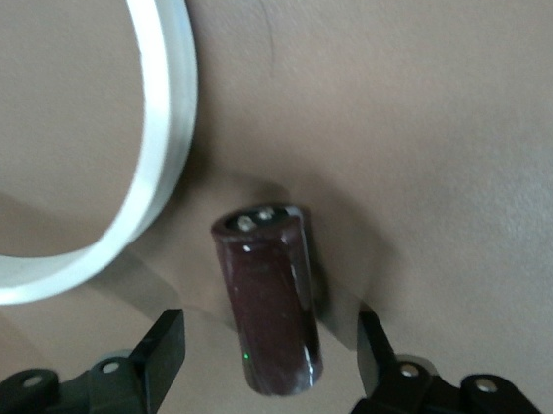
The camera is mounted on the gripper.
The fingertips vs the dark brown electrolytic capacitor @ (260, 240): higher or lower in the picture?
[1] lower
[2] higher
1
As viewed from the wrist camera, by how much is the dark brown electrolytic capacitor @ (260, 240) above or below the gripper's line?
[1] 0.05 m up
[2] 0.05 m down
1
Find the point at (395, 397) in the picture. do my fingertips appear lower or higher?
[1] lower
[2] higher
2
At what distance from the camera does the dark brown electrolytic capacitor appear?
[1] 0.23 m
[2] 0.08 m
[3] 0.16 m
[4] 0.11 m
4
